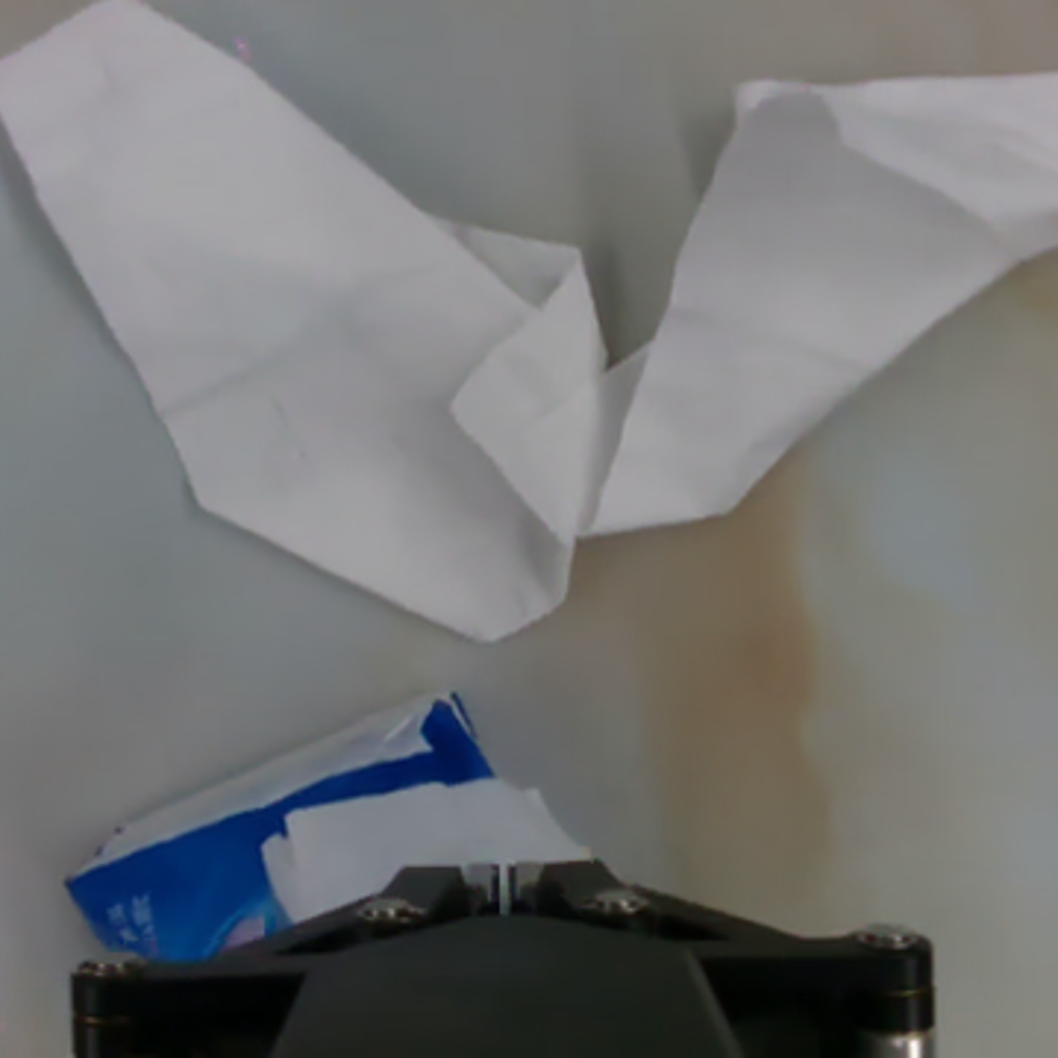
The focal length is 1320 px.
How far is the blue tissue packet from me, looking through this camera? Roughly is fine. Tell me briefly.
30 centimeters or so.
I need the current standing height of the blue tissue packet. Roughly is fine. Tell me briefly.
It stands 6 centimeters high.
